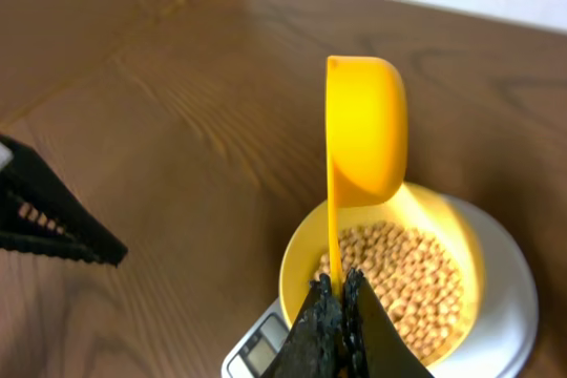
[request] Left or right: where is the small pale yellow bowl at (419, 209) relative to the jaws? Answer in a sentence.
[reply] To bring the tool in line with the small pale yellow bowl at (419, 209), nudge it right.
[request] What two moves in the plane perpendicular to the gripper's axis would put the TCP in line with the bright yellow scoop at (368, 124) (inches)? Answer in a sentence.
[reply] To line the gripper up with the bright yellow scoop at (368, 124) in its own frame, it should move 0.5 in right and 1.7 in up.
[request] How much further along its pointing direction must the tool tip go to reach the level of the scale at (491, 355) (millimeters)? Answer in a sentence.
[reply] The forward offset of the scale at (491, 355) from the gripper's fingertips along the gripper's pointing direction is 67 mm.
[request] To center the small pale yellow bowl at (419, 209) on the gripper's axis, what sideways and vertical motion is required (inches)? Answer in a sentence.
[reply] The alignment correction needed for the small pale yellow bowl at (419, 209) in the gripper frame is 2.3 in right and 1.4 in down.
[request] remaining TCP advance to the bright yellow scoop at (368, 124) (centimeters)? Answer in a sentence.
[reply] The forward offset of the bright yellow scoop at (368, 124) from the gripper's fingertips along the gripper's pointing direction is 4.1 cm.
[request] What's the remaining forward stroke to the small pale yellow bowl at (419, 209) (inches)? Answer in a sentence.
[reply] Only counting the approach direction, the small pale yellow bowl at (419, 209) is forward of the fingertip plane by 5.0 in.
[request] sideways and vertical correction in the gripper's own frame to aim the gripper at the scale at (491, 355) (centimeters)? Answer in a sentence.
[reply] The alignment correction needed for the scale at (491, 355) in the end effector's frame is 9.4 cm right and 10.0 cm down.
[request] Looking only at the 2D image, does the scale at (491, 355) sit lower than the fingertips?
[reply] Yes.
